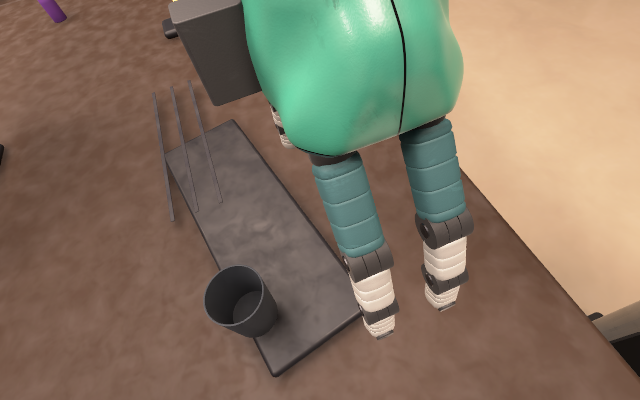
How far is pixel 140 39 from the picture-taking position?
1002 mm

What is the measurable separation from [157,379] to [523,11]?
2.665m

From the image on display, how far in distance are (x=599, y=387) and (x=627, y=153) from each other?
59.48 inches

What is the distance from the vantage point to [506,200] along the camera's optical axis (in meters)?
1.396

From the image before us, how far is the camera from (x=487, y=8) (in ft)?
7.136

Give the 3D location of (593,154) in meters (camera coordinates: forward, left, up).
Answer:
(1.465, -1.207, 0.201)

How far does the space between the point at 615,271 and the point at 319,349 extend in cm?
128.3

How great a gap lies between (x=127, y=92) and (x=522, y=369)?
3.292 feet

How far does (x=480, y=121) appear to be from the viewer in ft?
5.421

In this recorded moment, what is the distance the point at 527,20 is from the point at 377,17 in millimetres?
2574

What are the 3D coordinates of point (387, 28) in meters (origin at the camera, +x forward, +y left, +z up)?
(0.081, -0.017, 0.042)

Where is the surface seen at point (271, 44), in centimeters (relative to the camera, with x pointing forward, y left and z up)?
(9.6, 1.4, 4.5)

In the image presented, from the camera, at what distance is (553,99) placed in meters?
1.670

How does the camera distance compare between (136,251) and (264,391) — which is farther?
(136,251)

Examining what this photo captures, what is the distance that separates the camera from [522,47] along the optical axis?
1.918 m

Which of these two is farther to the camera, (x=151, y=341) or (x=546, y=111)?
(x=546, y=111)

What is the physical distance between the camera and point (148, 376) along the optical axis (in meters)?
0.472

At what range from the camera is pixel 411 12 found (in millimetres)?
82

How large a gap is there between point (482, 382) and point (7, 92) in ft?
4.309

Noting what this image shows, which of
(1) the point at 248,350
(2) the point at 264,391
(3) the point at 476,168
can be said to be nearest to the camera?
(2) the point at 264,391

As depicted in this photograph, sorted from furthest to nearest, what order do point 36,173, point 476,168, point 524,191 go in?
point 476,168 > point 524,191 > point 36,173

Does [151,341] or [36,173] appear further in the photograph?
[36,173]

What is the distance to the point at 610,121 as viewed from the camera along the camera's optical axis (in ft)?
5.089
